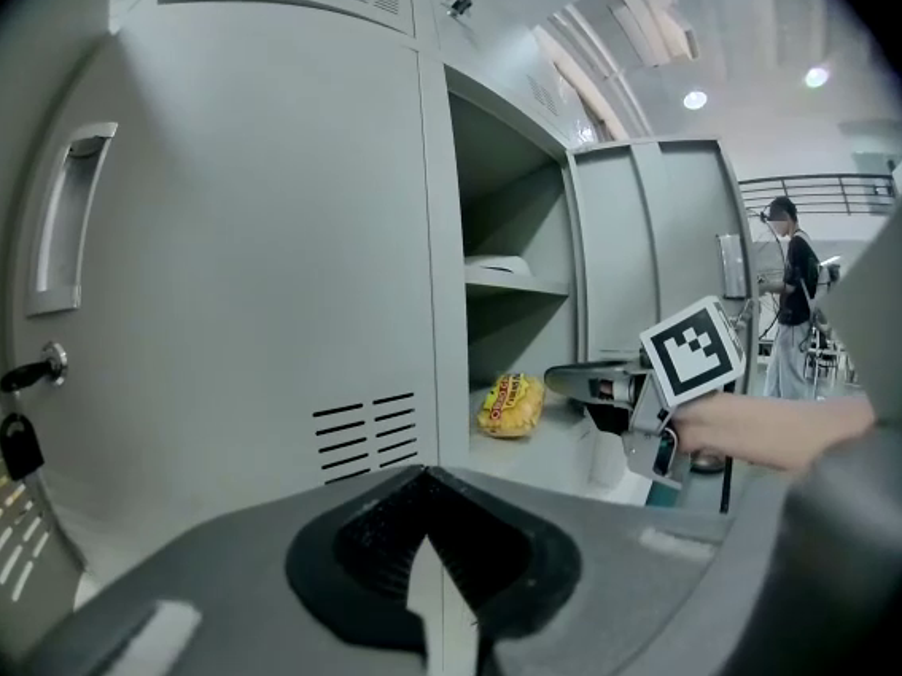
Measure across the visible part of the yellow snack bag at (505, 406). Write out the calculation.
Actual size ≈ 7.8 cm
Endpoints: (479, 406), (541, 406)
Apparent size = 541 − 479 = 62 px
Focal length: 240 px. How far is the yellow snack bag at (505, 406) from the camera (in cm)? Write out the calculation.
Depth = focal length × actual size / apparent size = 240 × 7.8 / 62 = 30.2 cm
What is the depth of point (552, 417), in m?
0.329
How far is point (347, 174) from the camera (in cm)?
12.2
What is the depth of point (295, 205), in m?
0.109
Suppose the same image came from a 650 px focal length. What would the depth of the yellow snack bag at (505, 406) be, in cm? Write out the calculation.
Depth = focal length × actual size / apparent size = 650 × 7.8 / 62 = 81.8 cm
